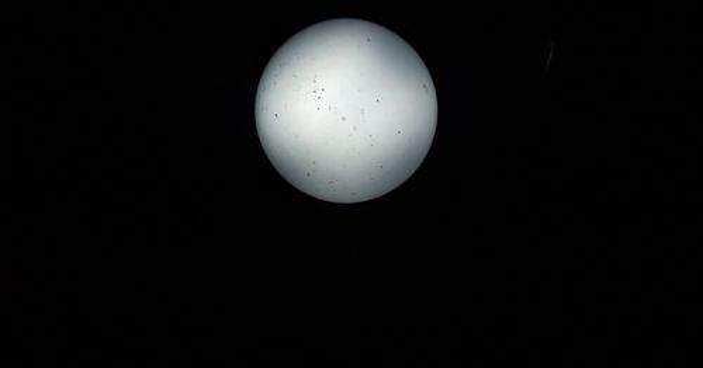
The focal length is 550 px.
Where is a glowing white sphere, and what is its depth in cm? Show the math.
Pixel: (346, 111)
Edge pixels: (333, 20), (359, 201)
Size in pixels = √((359 − 333)² + (201 − 20)²) = 183 px
Physical size ≈ 25.0 cm
Distance from the camera = focal length × physical size / size in pixels = 550 × 25.0 / 183 = 75.1 cm
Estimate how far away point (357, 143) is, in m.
0.738
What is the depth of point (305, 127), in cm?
73.7
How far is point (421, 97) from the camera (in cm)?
76.8
